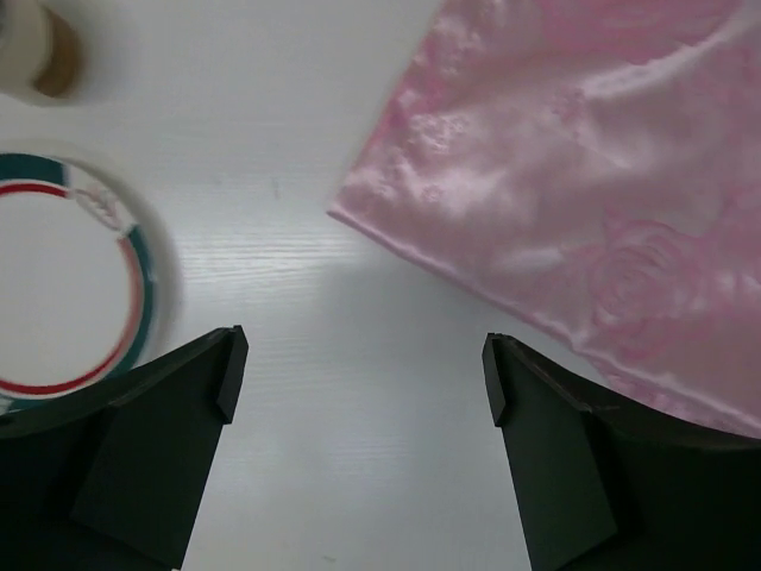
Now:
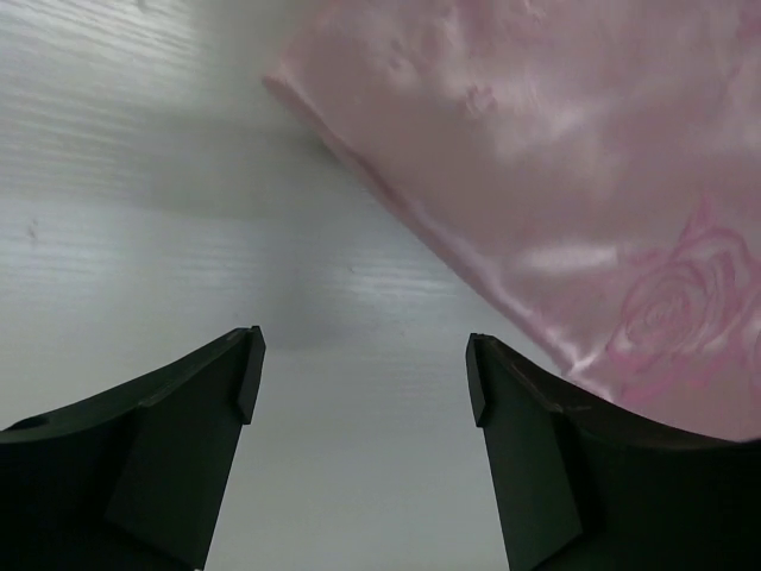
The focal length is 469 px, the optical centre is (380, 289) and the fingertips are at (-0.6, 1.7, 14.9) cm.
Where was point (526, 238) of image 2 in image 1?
[489, 255]
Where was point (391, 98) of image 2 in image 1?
[386, 205]
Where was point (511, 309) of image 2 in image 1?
[500, 303]
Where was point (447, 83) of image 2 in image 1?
[412, 190]
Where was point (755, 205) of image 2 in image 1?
[653, 200]
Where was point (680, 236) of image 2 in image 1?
[604, 232]
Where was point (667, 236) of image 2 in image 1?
[593, 235]
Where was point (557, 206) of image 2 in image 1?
[501, 233]
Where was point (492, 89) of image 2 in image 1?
[437, 185]
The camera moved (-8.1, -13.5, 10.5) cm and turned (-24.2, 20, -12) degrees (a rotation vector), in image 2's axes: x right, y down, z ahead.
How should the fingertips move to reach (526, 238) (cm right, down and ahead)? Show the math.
Match in image 1: (489, 255)
Lens distortion: small
Without the rotation = (489, 255) rotated by (24.2, -20, 12) degrees = (353, 48)
Parallax in y = 48 - 238 = -190 px
Pixels from centre = 48 - 289 = -241 px
Depth = (focal length * move down - pixels from centre * move ahead) / parallax = (469 * (-13.5) - (-241) * 10.5) / (-190) = (-6331.5 - (-2530.5)) / (-190) = -3801 / (-190) = 20.0 cm
Right of the camera = (x - centre x) * depth / focal length = (526 - 380) * 20.0 / 469 = 6.2 cm
Down from the camera = (y - centre y) * depth / focal length = (238 - 289) * 20.0 / 469 = -2.2 cm
Offset = (right, down, depth) - fingertips = (6.2, -2.2, 20.0) - (-0.6, 1.7, 14.9) = (6.8, -3.9, 5.1) cm
Would closing now pinch that exact spot? no
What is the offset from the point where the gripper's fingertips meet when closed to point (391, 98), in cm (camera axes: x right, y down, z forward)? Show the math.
Match in image 1: (386, 205)
Lens distortion: small
Without the rotation = (386, 205) rotated by (24.2, -20, 12) degrees = (246, -61)
Parallax in y = -61 - 98 = -159 px
Pixels from centre = -61 - 289 = -350 px
Depth = (focal length * move down - pixels from centre * move ahead) / parallax = (469 * (-13.5) - (-350) * 10.5) / (-159) = (-6331.5 - (-3675)) / (-159) = -2656.5 / (-159) = 16.7 cm
Right of the camera = (x - centre x) * depth / focal length = (391 - 380) * 16.7 / 469 = 0.4 cm
Down from the camera = (y - centre y) * depth / focal length = (98 - 289) * 16.7 / 469 = -6.8 cm
Offset = (right, down, depth) - fingertips = (0.4, -6.8, 16.7) - (-0.6, 1.7, 14.9) = (1.0, -8.5, 1.8) cm
Would closing now pinch that exact spot? no
